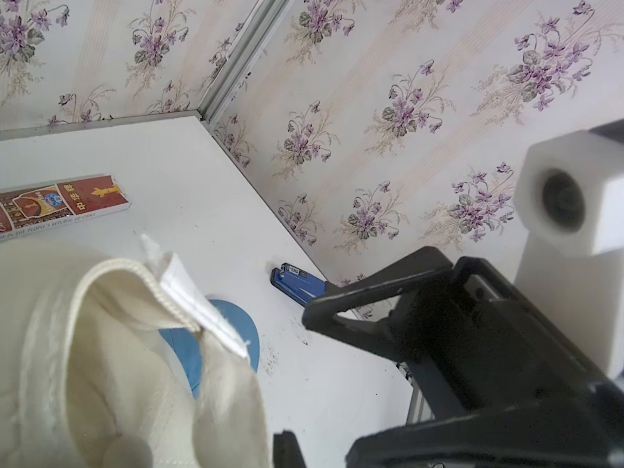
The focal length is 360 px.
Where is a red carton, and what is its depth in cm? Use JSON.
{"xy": [0, 216], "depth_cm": 38.9}
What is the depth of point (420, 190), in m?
0.715
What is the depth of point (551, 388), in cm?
13.6
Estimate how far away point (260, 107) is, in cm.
79.8
